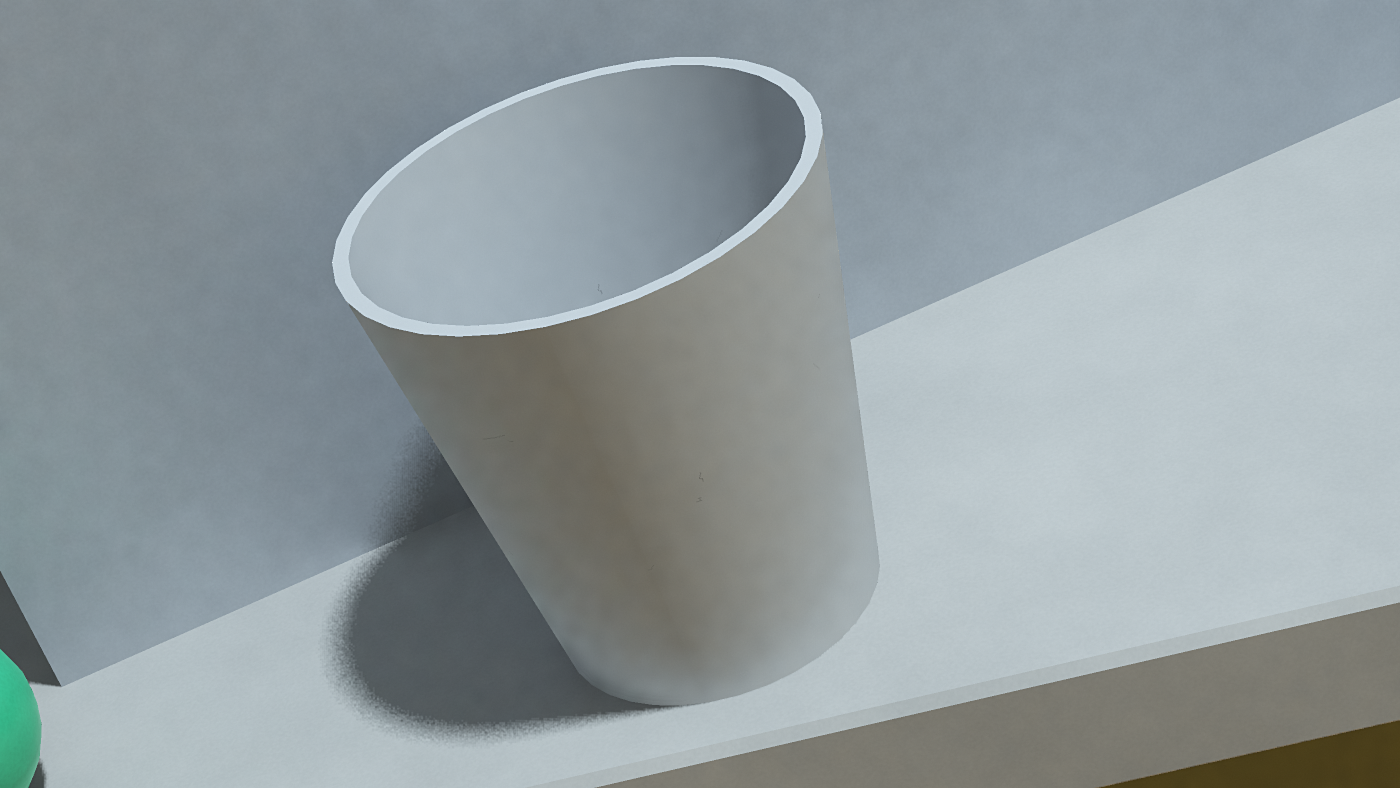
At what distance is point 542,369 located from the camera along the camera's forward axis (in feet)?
1.529

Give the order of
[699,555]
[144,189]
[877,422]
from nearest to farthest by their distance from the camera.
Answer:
[699,555] → [144,189] → [877,422]

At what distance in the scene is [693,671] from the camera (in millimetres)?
514

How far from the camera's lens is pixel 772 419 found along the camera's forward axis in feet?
1.595

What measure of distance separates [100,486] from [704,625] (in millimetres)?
137

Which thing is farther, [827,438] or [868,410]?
[868,410]

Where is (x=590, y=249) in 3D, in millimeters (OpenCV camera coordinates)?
(-21, -28, 545)

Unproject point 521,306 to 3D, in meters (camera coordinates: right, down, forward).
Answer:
(-0.034, -0.017, 0.542)

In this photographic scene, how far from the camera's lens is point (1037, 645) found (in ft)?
1.659

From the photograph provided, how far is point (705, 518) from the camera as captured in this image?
1.609 ft

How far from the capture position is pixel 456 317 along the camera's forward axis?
1.742ft

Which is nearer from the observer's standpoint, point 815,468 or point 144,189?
point 815,468

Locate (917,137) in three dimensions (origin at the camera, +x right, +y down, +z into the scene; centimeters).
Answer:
(4.5, -5.3, 59.0)

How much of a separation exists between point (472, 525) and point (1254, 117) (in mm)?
191

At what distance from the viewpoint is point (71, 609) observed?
0.577 m

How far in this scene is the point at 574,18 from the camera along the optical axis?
1.818 ft

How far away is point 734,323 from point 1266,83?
0.628 ft

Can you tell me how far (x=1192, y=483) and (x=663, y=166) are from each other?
4.57 inches

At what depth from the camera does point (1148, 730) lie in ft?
1.659

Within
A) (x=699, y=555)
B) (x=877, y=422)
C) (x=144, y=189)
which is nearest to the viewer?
(x=699, y=555)

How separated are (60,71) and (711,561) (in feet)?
0.502

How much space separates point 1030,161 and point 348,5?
15.3 cm

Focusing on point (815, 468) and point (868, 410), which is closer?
point (815, 468)
